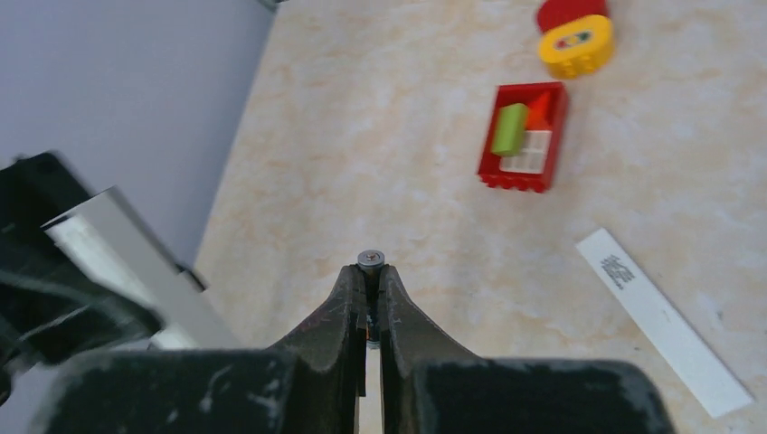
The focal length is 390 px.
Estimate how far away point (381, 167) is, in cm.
50.7
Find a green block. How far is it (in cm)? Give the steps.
Pixel: (512, 115)
Edges: (505, 156), (515, 104)
Size in pixels = sqrt((515 - 505)^2 + (156 - 104)^2) = 53 px
Real size: about 5.3 cm
Depth = focal length * real size / size in pixels = 390 * 5.3 / 53 = 39.0 cm
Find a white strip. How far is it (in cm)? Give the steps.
Pixel: (717, 389)
Edges: (647, 337), (677, 312)
Size in pixels = sqrt((677 - 647)^2 + (337 - 312)^2) = 39 px
Real size: about 2.9 cm
Depth = focal length * real size / size in pixels = 390 * 2.9 / 39 = 29.0 cm
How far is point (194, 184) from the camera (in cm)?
75.2
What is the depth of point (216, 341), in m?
0.201
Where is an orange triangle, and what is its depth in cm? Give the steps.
Pixel: (536, 122)
Edges: (537, 98), (537, 129)
Size in pixels = 129 - 98 = 31 px
Real size: about 3.0 cm
Depth = focal length * real size / size in pixels = 390 * 3.0 / 31 = 37.7 cm
